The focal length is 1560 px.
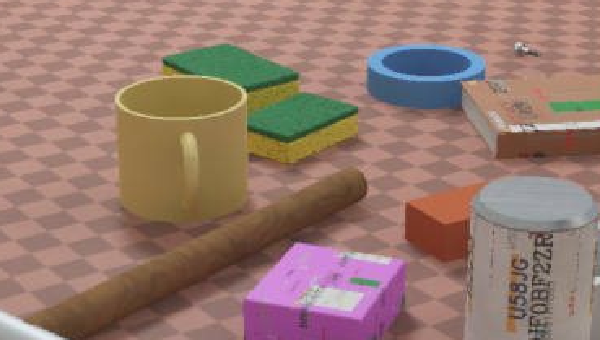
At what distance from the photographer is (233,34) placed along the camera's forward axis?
1477mm

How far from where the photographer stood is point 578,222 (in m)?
0.783

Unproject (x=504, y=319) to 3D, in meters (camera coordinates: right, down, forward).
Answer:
(0.105, 0.077, 0.801)

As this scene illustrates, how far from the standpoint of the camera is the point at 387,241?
3.436 ft

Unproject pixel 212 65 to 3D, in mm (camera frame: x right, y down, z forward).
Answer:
(-71, -84, 1268)

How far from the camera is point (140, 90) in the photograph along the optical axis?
44.07 inches

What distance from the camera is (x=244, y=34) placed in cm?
147.7

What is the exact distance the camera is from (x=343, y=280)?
0.922 m

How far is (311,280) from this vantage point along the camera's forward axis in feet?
3.024

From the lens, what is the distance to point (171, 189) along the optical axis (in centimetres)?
106.7

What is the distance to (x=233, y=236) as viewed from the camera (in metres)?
1.000
